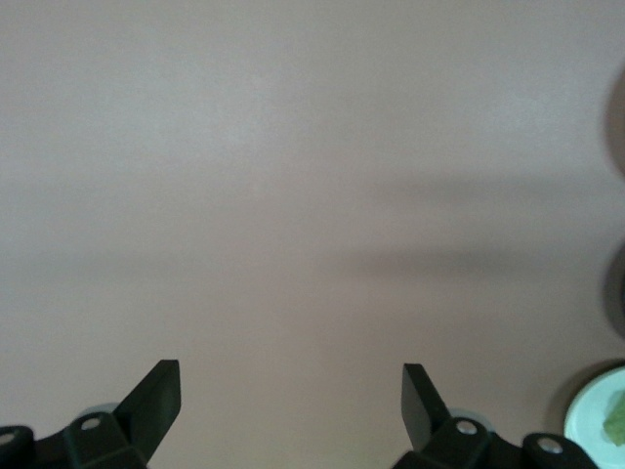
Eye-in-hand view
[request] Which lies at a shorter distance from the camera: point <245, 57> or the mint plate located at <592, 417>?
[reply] point <245, 57>
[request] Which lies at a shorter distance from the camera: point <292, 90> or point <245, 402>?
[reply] point <292, 90>
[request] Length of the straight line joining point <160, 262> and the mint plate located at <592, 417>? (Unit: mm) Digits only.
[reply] 624
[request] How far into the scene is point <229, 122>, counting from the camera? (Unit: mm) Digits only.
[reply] 455
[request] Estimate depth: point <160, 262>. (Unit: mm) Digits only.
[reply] 500
